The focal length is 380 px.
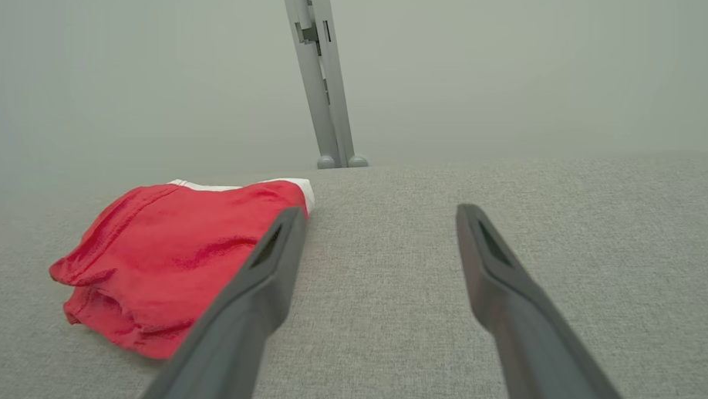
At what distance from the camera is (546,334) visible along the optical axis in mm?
70

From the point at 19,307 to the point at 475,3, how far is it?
676mm

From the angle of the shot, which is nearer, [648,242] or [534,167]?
[648,242]

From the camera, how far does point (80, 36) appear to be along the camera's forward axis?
74.4cm

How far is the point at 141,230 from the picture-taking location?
29.5cm

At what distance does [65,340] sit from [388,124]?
0.577 metres

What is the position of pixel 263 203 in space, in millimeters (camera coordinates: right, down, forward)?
(-72, 3, 312)

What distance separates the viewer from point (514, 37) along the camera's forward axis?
602 millimetres

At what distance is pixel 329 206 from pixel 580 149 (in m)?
0.541

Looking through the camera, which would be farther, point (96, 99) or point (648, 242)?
point (96, 99)

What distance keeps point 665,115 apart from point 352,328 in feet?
2.273

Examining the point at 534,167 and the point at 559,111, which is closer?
the point at 534,167

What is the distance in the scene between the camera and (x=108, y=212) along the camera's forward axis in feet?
0.996

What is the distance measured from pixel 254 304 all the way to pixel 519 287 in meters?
0.055

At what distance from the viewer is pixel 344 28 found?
0.644 metres

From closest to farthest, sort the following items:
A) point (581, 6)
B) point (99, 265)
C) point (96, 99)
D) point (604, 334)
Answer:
point (604, 334) < point (99, 265) < point (581, 6) < point (96, 99)

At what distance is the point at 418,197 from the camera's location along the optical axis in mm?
381

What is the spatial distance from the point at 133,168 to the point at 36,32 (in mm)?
325

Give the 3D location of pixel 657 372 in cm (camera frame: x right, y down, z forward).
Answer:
(16.5, 9.4, 20.1)

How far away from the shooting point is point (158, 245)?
281mm

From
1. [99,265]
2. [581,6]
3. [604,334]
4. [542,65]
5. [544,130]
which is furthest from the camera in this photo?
[544,130]

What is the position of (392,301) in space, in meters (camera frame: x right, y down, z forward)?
(0.028, 0.072, 0.270)

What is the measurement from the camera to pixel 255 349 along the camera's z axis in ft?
0.246
